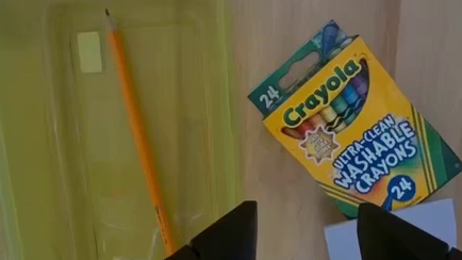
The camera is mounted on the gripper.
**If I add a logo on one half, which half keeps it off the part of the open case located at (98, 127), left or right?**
right

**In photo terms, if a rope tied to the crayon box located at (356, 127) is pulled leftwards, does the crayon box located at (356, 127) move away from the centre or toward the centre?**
toward the centre

